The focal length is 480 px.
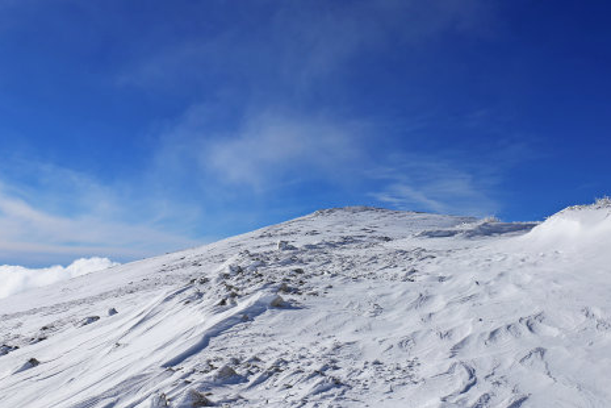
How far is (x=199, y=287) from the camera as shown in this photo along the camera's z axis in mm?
8313

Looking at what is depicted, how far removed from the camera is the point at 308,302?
6.85 meters

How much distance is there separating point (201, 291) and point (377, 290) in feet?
9.44

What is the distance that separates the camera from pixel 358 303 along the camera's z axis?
6.73 m

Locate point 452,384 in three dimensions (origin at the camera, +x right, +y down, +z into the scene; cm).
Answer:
(121, 149, 389)

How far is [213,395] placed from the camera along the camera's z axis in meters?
4.05

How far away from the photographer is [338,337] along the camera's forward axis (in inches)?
213

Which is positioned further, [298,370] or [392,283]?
[392,283]

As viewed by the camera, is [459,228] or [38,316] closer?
[38,316]

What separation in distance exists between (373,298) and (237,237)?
16.2m

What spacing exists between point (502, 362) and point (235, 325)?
10.2 ft

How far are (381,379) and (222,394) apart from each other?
1.36 meters

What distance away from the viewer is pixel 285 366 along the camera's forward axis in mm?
4561

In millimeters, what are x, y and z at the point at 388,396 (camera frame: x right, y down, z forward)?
(667, 1547, 3824)

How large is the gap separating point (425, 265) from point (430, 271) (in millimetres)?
759

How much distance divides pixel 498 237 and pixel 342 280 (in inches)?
293

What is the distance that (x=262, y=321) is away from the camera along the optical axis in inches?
237

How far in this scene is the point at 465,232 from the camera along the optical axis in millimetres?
14540

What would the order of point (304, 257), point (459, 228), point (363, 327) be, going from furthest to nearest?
point (459, 228) → point (304, 257) → point (363, 327)

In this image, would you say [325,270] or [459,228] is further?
[459,228]

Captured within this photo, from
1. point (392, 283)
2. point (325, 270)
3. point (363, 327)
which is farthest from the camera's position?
point (325, 270)

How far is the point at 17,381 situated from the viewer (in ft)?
20.5

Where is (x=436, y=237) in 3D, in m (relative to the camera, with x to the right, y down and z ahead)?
(3.95, 1.02, 14.15)
